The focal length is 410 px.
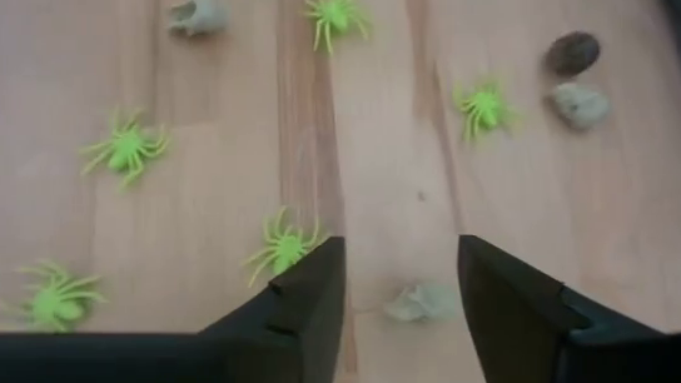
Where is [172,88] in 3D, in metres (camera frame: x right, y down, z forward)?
(-0.069, -0.043, 0.170)

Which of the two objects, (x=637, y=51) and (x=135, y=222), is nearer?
(x=135, y=222)

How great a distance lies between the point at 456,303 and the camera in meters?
0.157

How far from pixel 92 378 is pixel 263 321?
0.089 feet

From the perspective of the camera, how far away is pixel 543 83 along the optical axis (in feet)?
0.587

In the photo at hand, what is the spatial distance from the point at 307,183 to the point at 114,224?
7.4 centimetres

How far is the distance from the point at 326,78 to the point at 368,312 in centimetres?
9.8

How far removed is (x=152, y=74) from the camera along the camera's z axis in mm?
171

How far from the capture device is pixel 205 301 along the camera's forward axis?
0.153 m

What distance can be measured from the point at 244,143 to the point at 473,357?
0.402 feet

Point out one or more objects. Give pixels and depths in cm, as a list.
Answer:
- pale tan trinket (422, 302): 15.6 cm

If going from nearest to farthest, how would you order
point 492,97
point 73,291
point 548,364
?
point 548,364
point 73,291
point 492,97

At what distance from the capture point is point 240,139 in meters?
0.167

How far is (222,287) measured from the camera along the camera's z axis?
154 millimetres

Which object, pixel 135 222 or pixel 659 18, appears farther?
pixel 659 18

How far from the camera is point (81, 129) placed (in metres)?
0.165

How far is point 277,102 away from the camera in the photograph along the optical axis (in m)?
0.171

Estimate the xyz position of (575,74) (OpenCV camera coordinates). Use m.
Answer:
(0.103, -0.051, 0.172)
